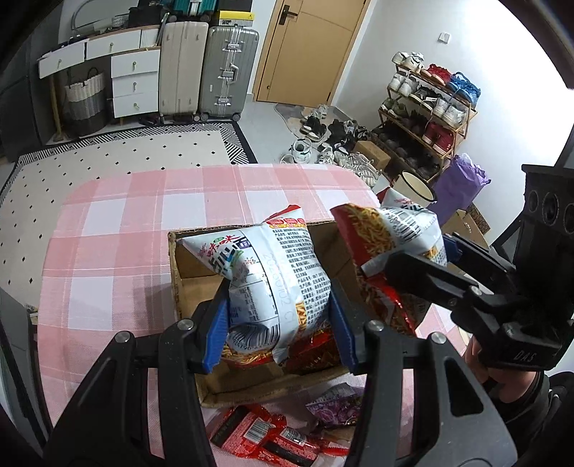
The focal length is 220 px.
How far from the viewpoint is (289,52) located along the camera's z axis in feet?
7.657

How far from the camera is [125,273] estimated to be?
29.2cm

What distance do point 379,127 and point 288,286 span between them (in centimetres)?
276.1

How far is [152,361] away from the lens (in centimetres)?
5.8

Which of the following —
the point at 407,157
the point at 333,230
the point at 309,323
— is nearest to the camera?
the point at 309,323

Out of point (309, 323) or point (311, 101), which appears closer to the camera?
point (309, 323)

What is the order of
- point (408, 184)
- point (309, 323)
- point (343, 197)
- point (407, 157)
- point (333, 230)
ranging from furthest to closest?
point (407, 157)
point (408, 184)
point (343, 197)
point (333, 230)
point (309, 323)

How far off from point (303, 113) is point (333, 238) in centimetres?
293.5

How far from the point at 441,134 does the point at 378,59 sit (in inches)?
68.45

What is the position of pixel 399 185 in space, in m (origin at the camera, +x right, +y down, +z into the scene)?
(0.861, -0.305, 1.445)

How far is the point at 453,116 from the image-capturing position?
1.281m

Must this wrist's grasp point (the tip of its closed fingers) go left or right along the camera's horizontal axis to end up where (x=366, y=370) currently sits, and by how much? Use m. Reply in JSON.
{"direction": "right", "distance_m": 0.030}

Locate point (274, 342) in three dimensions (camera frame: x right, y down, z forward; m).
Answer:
(-0.004, 0.054, 0.093)

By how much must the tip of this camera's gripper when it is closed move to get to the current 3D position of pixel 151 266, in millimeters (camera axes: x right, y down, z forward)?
(-216, 31, 188)

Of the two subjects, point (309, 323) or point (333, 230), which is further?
point (333, 230)

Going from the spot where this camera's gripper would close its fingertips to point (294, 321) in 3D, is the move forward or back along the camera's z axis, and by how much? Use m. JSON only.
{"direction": "back", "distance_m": 0.038}

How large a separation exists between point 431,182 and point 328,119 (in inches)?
67.60

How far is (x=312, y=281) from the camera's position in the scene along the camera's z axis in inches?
3.98

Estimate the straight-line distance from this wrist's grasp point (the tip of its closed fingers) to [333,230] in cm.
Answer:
20.0

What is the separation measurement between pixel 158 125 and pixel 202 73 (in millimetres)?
643

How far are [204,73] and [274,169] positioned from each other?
5.887 feet

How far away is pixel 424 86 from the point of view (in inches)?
62.88

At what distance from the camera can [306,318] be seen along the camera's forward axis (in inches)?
3.75

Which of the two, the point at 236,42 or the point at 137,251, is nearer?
the point at 137,251

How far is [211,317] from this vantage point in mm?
79

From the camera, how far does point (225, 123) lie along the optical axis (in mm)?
1959

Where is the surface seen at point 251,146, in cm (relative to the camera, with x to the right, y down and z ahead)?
(-25.7, -68.0, 178.0)
